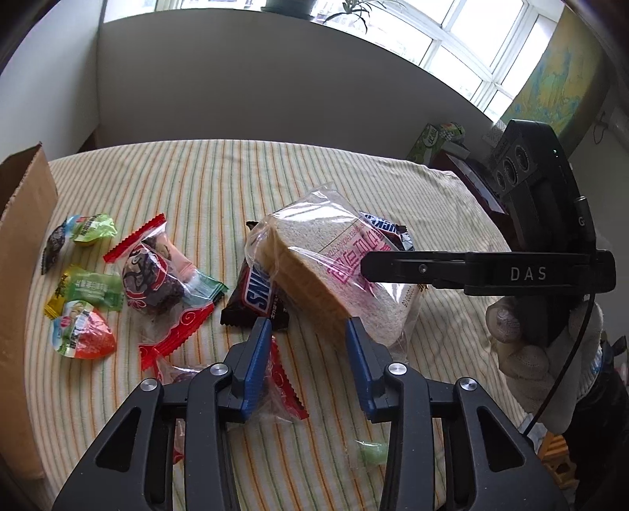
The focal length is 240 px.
What depth would a depth sensor at the camera report for point 269,445?
Answer:
10.2 cm
What depth would a depth sensor at the camera report for point 236,82?
Answer:
48.5 cm
What depth would a depth sensor at the camera report for point 203,83?
Answer:
45.4 cm
What depth would a depth sensor at the camera report for point 418,254?
Answer:
12.0 cm
What depth would a depth sensor at the camera report for point 498,274?
Answer:
8.0 cm
What depth would a depth sensor at the camera report for point 280,107?
Answer:
59.1 cm
For this image, determine the depth of point 379,131.
Answer:
74.0 cm
How far off is point 280,107 from point 269,445?
Answer:
72.9 cm
